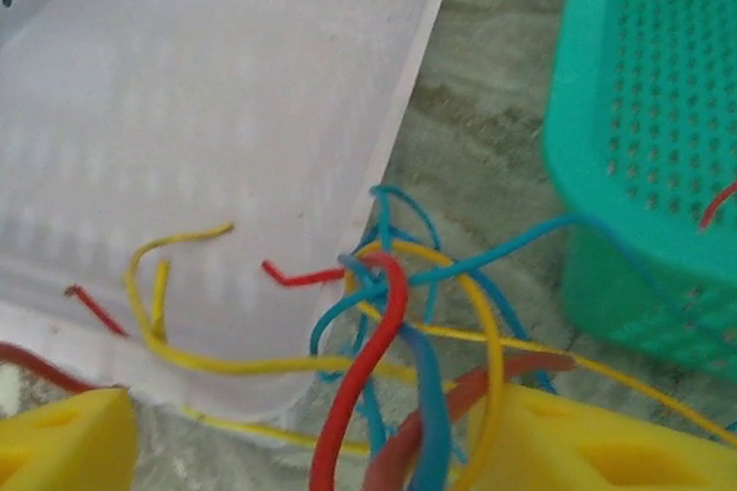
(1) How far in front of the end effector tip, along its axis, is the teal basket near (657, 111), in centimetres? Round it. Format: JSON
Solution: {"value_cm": 21}
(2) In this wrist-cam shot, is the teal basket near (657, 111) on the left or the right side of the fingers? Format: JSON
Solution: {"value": "right"}
